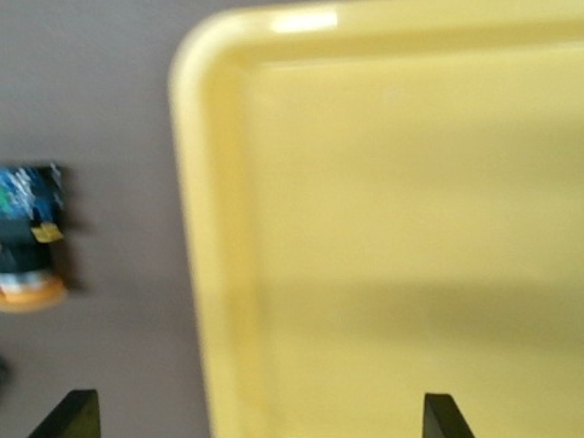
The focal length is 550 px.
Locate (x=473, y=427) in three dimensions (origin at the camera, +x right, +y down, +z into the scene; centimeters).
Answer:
(9.8, 11.2, 29.6)

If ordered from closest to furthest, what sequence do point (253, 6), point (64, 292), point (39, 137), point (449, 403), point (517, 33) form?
1. point (449, 403)
2. point (517, 33)
3. point (253, 6)
4. point (39, 137)
5. point (64, 292)

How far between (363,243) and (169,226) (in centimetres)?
10.5

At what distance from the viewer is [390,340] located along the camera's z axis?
0.292 meters

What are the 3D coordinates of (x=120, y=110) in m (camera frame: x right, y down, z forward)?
(-0.091, -0.058, 0.291)

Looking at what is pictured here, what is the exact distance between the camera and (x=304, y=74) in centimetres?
26.6

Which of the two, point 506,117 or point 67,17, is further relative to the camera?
point 67,17

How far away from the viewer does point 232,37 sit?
0.241 metres

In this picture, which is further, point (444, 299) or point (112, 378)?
point (112, 378)

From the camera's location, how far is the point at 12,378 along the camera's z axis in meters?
0.349

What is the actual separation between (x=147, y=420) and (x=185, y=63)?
21.5 centimetres

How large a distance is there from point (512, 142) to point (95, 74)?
213mm

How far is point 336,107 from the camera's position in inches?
10.51

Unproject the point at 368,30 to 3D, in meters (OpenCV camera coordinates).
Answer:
(0.033, -0.082, 0.235)

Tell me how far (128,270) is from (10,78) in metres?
0.122

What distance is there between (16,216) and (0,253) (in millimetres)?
25

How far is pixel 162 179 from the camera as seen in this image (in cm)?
29.5

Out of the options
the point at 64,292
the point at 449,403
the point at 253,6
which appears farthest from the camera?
the point at 64,292

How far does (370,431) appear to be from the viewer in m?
0.308

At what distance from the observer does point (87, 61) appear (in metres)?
0.287

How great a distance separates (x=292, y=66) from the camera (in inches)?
10.47

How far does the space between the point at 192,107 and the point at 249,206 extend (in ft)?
0.204

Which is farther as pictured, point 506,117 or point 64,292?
point 64,292
